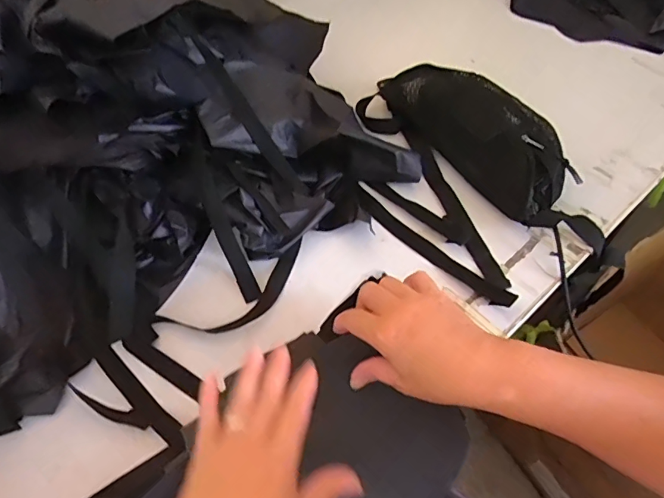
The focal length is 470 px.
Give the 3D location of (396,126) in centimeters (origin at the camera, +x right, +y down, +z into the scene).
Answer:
(9.1, -17.3, 66.0)

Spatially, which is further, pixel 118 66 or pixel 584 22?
pixel 584 22

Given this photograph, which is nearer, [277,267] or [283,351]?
[283,351]

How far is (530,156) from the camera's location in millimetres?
552

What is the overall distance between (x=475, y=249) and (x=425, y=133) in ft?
0.60

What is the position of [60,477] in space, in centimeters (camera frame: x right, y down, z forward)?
(-25.4, 21.4, 44.3)

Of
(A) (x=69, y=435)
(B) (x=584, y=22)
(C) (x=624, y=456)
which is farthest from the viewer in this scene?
(B) (x=584, y=22)

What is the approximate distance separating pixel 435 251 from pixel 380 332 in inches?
8.66

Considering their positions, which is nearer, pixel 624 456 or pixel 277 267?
pixel 624 456

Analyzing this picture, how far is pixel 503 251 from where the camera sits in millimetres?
558

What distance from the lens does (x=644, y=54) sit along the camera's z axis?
29.64 inches

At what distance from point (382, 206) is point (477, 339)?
0.28 meters

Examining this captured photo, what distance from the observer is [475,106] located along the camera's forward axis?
0.61 m

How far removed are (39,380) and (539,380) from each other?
0.47 meters

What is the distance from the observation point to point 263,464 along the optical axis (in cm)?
31.2

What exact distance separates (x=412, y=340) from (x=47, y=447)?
375 millimetres

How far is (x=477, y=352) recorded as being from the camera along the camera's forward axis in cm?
34.1

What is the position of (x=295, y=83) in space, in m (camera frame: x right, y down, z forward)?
(-0.046, -0.206, 0.585)

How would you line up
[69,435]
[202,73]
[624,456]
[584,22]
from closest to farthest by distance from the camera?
[624,456], [69,435], [202,73], [584,22]

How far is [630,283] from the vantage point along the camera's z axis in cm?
118.3

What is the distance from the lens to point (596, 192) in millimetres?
604

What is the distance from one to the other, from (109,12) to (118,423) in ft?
1.31

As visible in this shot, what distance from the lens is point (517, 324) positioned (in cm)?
51.4
